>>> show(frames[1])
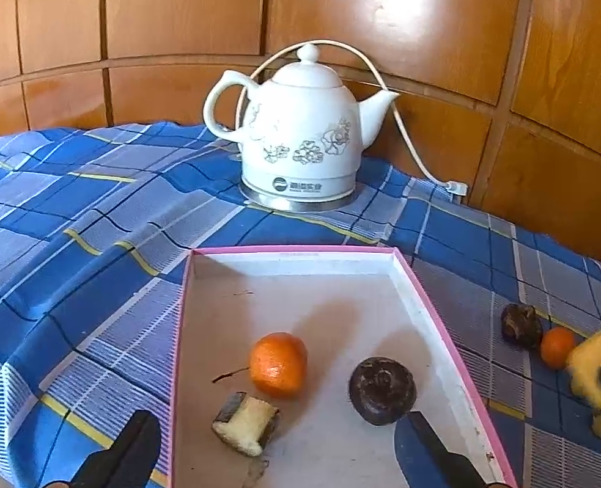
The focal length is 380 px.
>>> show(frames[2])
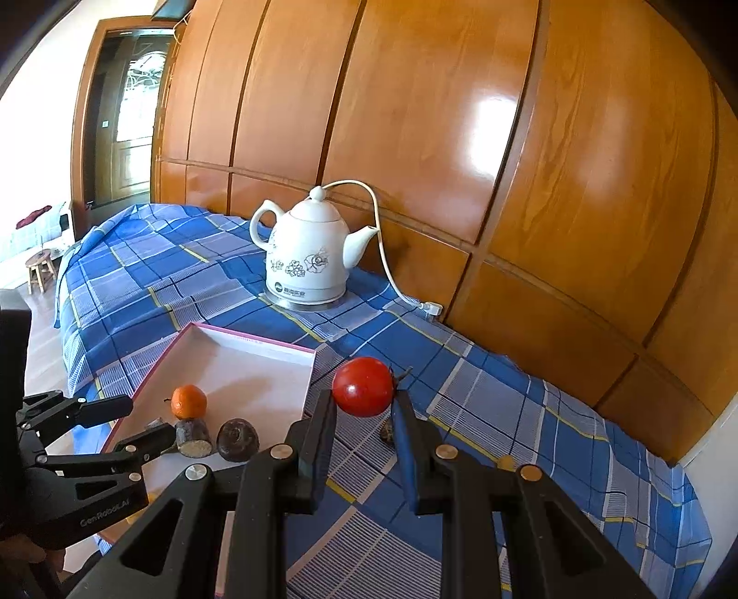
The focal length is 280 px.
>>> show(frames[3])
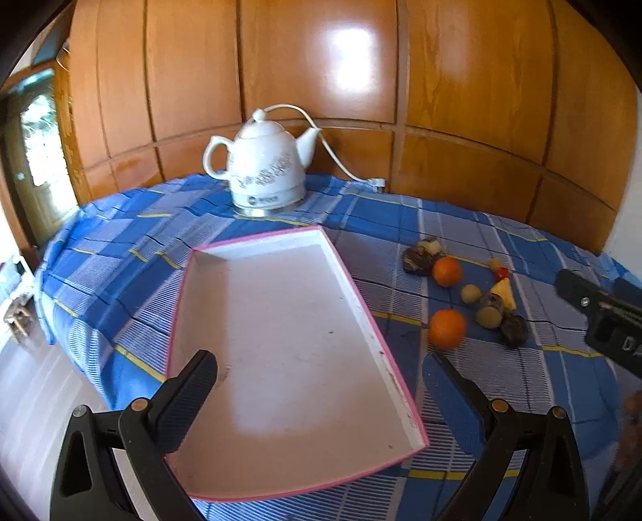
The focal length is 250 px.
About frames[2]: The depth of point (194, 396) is 25 centimetres.
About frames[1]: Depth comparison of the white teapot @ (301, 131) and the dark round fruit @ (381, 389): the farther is the white teapot.
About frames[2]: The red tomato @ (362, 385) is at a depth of 11 centimetres.
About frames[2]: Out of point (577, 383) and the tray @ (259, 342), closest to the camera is the tray @ (259, 342).
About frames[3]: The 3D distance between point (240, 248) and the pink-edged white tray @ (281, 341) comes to 16 centimetres.
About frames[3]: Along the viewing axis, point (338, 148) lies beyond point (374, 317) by 26 centimetres.
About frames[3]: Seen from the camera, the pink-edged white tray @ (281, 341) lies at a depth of 23 centimetres.
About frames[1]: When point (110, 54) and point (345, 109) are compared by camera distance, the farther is point (110, 54).
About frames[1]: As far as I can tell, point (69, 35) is 67 centimetres from the camera.
